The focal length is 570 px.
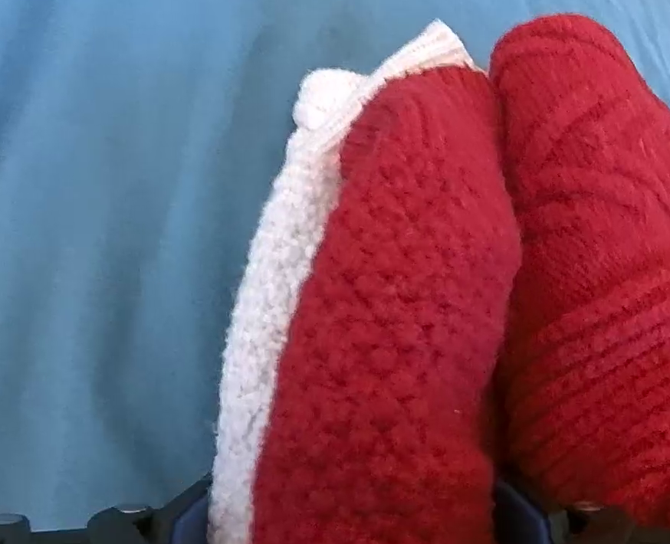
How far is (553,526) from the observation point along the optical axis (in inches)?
3.62

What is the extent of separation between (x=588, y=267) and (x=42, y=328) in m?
0.147

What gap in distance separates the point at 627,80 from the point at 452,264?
9.7 cm

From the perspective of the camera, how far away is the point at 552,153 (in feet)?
0.473

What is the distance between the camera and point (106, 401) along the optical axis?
0.148 meters

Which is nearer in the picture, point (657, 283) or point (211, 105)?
point (657, 283)

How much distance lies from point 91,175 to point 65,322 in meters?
0.049

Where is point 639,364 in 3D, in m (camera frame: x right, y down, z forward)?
(0.070, 0.019, 0.117)

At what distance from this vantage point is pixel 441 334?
0.111 m

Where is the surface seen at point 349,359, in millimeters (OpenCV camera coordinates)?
(3, 17, 108)

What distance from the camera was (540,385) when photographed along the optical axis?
0.124m

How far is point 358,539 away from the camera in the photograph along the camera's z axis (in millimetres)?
97

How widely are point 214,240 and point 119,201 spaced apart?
3.3 centimetres

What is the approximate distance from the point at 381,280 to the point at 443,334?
1.6cm

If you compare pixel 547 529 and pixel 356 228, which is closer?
pixel 547 529

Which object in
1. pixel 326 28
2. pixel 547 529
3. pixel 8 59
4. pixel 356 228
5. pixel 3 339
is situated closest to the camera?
pixel 547 529

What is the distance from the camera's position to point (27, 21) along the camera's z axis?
0.590ft

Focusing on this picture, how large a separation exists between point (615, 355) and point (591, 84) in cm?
8.1

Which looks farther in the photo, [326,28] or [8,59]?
[326,28]

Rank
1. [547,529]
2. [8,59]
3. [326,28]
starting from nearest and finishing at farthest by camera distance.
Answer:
[547,529], [8,59], [326,28]

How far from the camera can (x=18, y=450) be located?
0.133m

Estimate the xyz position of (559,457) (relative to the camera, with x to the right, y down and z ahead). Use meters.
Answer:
(0.051, 0.041, 0.118)

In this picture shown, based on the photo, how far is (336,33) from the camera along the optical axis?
0.243 m
